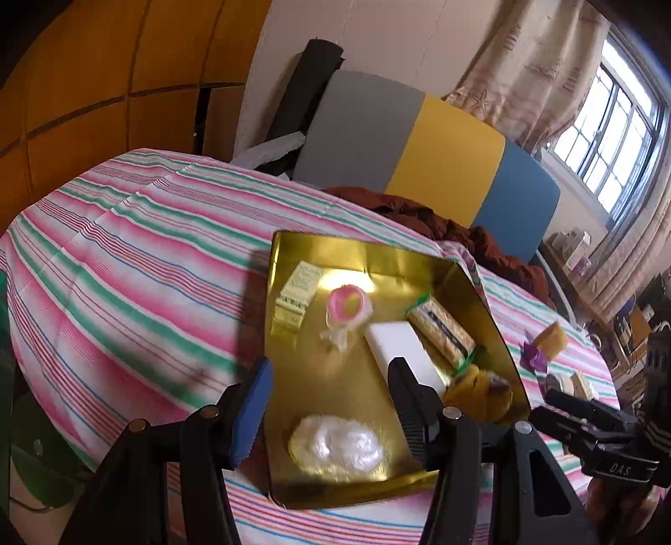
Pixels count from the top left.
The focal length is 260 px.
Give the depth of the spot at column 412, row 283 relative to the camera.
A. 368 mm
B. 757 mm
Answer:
A.
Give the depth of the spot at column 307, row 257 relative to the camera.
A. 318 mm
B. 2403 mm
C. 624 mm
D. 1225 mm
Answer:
A.
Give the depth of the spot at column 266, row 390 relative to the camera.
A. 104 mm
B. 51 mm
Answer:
A.
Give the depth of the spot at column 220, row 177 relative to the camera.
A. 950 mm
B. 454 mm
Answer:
B.
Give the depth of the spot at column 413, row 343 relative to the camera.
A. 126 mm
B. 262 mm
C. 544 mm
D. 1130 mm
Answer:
B.
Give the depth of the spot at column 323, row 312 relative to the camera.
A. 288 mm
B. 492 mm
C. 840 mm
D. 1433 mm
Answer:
A.
